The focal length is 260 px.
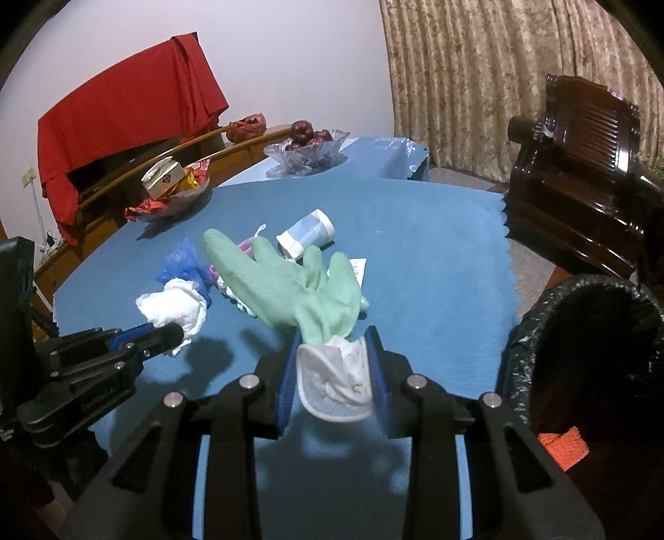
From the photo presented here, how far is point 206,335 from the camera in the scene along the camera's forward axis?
275 mm

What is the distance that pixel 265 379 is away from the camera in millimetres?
80

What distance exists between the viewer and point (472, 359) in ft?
0.645

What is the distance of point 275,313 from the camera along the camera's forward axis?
0.416 ft

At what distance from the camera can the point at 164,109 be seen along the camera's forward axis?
0.949 m

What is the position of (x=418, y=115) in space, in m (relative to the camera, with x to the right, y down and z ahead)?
(0.804, -1.481, 1.971)

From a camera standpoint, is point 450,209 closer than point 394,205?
Yes

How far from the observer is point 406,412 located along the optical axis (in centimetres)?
6.6

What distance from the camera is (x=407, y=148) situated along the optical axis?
0.905 metres

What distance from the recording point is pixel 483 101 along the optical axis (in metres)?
1.401

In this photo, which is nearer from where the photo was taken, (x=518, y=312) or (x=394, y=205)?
(x=518, y=312)

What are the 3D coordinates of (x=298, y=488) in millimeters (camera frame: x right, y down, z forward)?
(-26, 161, 137)

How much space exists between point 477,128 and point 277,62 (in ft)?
5.411

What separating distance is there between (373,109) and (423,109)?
0.475 meters

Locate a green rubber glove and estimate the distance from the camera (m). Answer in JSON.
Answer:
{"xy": [291, 287], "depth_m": 0.131}

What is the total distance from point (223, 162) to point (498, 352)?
4.727ft

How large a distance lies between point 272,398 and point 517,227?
1.361 metres

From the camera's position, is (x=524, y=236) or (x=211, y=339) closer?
(x=211, y=339)

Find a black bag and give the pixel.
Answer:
(589, 332)
